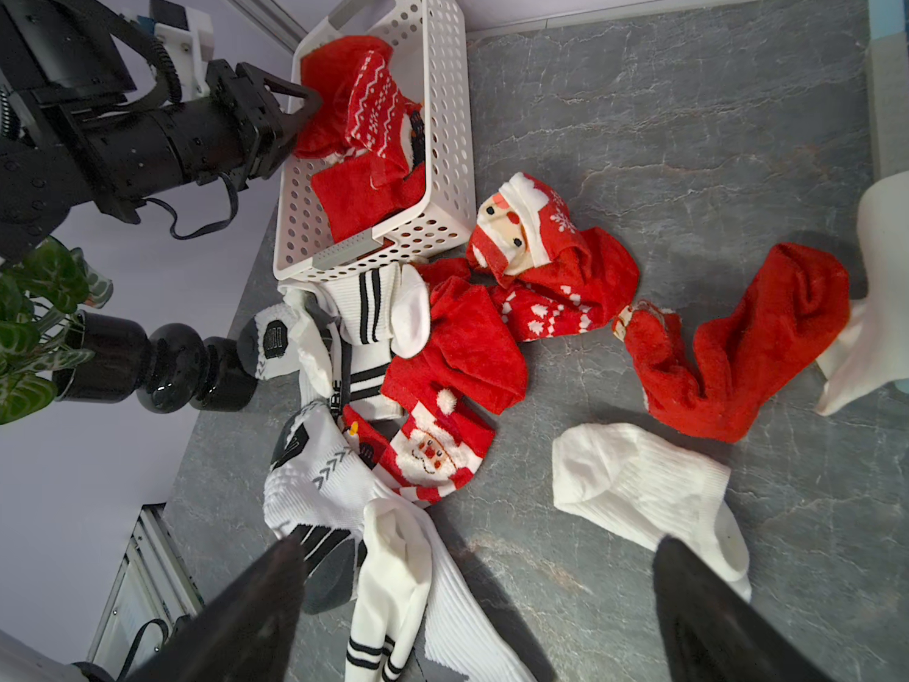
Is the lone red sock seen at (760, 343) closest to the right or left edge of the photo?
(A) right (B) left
(A)
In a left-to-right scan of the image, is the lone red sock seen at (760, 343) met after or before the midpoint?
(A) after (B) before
(A)
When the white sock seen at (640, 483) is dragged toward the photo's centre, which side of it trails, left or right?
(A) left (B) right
(B)
